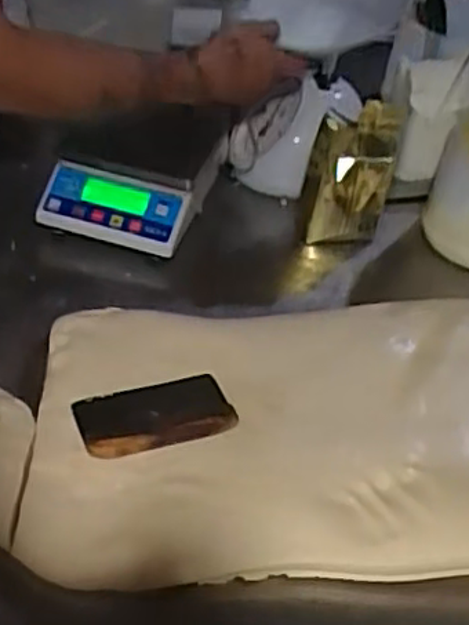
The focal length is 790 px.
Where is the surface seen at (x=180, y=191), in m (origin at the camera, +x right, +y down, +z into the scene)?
(-0.067, -0.143, 0.979)

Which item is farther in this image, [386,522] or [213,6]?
[213,6]

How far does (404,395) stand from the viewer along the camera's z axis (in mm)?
813

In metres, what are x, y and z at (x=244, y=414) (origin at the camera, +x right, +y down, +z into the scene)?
(0.010, 0.099, 0.764)

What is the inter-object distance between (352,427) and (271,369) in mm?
108

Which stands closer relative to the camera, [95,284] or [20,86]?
[20,86]

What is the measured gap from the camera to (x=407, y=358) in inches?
33.80

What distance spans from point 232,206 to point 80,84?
0.29 meters

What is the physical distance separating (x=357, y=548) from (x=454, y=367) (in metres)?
0.27

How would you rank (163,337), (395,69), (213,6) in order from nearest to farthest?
(163,337)
(395,69)
(213,6)

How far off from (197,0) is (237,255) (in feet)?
4.46

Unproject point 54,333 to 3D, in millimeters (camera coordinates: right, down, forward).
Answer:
(-188, 21, 820)

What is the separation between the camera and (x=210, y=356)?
815mm

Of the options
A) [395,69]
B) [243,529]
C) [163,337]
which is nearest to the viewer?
[243,529]

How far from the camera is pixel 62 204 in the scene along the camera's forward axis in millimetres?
968

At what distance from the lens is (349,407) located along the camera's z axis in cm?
79.3

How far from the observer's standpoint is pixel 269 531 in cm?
67.8

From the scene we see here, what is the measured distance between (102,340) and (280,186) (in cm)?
40.8

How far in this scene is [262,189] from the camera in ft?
3.70

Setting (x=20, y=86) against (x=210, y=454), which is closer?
(x=210, y=454)

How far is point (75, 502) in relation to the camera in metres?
0.67

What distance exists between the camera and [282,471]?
726mm

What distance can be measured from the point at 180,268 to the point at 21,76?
0.907ft
